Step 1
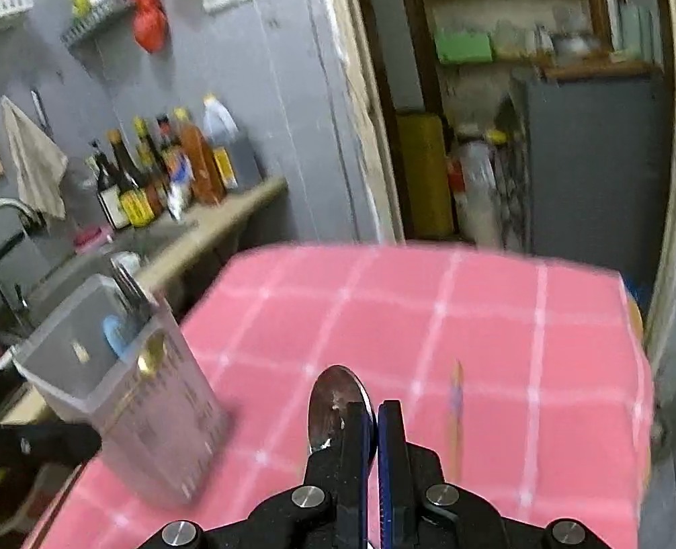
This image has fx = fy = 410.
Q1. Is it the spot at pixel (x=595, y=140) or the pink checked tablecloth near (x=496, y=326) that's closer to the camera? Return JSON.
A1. {"result": "pink checked tablecloth near (x=496, y=326)"}

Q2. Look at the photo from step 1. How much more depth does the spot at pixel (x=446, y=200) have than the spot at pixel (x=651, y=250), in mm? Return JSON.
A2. {"result_mm": 772}

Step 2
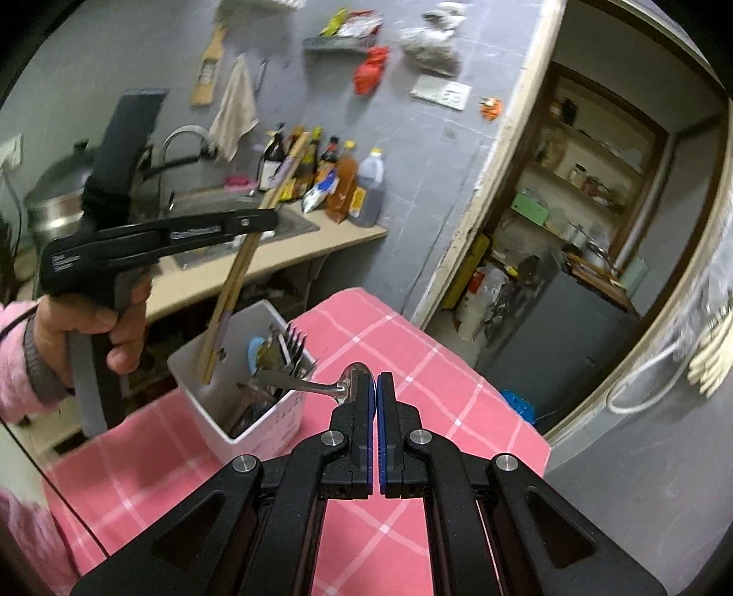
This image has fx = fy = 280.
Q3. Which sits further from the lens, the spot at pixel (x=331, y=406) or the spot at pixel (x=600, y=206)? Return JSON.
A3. {"result": "spot at pixel (x=600, y=206)"}

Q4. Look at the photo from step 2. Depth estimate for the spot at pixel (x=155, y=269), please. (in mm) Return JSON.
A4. {"result_mm": 458}

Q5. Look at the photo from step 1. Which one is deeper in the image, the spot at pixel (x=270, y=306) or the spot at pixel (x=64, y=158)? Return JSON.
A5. {"result": "spot at pixel (x=64, y=158)"}

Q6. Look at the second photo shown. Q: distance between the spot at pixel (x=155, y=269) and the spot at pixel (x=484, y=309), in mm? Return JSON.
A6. {"result_mm": 1742}

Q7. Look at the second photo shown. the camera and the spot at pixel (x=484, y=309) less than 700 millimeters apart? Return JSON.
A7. {"result": false}

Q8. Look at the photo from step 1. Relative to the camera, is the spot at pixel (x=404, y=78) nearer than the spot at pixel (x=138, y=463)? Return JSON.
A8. {"result": false}

